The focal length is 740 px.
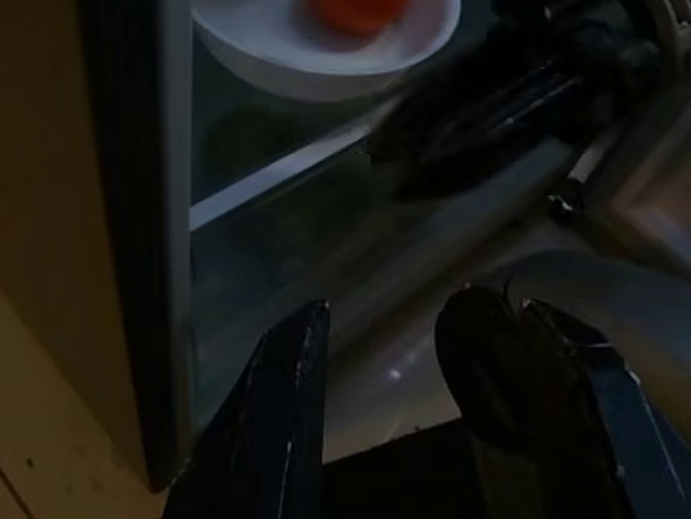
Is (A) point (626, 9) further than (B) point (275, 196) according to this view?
No

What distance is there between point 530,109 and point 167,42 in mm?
127

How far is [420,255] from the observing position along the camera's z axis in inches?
25.20

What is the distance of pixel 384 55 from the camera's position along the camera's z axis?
1.421ft

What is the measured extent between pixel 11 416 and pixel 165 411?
214 millimetres

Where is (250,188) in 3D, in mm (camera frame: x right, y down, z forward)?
(-47, -36, 371)

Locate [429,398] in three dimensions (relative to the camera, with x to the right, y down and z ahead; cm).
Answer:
(7.8, 12.6, 66.7)

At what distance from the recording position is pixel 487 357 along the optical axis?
37.8cm

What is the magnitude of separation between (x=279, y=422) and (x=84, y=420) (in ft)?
1.879

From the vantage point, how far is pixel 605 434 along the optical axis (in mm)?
77

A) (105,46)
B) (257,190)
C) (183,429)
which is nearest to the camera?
(105,46)

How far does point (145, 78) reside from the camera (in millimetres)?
243

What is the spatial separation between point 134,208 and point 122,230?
1.7 centimetres

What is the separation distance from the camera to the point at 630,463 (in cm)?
7.4

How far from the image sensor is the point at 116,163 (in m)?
0.277

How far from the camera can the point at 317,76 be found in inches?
15.89

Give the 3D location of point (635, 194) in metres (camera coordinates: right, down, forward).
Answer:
(0.286, -0.064, 0.704)

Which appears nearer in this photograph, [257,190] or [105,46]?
[105,46]

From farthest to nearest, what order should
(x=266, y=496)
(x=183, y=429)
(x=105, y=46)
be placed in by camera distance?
(x=183, y=429)
(x=105, y=46)
(x=266, y=496)

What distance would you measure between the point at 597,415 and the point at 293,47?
37.2 cm

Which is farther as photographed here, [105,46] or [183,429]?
[183,429]

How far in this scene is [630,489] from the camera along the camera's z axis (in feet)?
0.233
